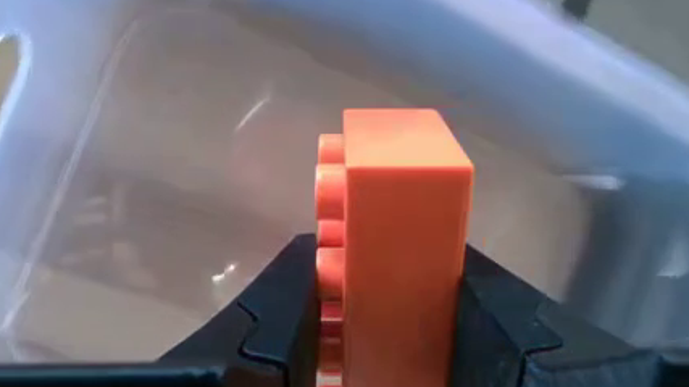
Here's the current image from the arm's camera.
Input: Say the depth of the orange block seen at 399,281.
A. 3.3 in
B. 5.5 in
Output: A
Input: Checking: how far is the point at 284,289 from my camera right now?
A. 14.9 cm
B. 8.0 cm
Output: B
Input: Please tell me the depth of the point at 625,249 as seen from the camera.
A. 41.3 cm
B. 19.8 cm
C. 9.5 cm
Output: B
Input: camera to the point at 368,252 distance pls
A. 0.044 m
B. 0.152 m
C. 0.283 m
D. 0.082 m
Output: D
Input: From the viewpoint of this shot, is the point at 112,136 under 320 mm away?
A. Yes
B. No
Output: A
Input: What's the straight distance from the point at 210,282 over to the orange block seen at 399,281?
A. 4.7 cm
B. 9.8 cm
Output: B
